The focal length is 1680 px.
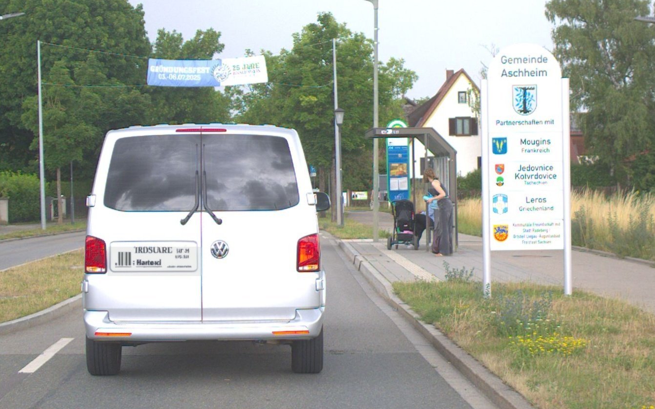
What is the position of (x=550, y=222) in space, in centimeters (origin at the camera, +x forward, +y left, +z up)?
(1944, -257, -20)

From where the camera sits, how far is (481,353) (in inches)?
539

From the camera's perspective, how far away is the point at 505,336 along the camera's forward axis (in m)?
14.6

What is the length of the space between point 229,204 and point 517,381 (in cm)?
242

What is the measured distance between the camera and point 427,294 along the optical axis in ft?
67.2

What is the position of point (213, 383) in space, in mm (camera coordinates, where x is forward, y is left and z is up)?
(12681, 864, -1349)

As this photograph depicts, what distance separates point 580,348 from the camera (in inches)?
510

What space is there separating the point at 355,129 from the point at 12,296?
44517 millimetres

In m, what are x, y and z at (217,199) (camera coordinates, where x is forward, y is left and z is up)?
(12.16, 0.80, 0.04)

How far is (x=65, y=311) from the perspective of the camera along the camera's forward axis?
18402 mm

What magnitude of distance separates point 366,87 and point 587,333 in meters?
52.0

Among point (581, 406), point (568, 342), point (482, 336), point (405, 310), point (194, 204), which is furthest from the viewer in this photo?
point (405, 310)

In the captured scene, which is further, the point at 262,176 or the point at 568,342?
the point at 568,342

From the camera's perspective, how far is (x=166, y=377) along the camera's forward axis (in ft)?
41.0

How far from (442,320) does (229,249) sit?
5182 millimetres

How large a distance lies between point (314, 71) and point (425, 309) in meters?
48.0

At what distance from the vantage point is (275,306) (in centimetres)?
1215

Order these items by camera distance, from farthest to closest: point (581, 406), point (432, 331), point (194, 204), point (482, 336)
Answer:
point (432, 331) > point (482, 336) > point (194, 204) > point (581, 406)

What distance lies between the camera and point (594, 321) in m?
15.6

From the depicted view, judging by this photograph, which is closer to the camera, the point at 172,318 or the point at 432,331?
the point at 172,318

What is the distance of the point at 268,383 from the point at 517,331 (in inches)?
113

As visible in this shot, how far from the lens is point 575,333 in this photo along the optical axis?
14395 millimetres

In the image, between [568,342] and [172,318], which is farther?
[568,342]
